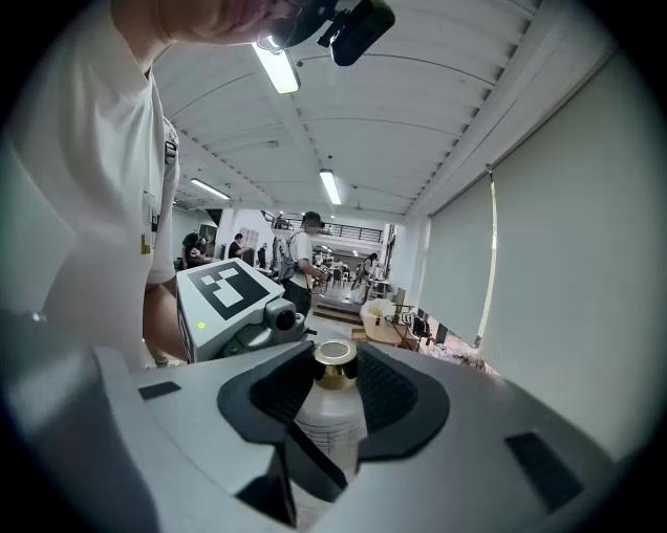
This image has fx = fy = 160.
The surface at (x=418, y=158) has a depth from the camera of 1.79 m.
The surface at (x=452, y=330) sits 1.61 m from the camera.
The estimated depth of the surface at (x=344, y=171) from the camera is 2.52 m.
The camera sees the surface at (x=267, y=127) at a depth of 1.60 m.
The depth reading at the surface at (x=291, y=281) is 1.55 m.
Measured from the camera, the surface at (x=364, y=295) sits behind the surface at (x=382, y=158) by 2.56 m.
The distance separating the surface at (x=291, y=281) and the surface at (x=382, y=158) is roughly 2.13 m.
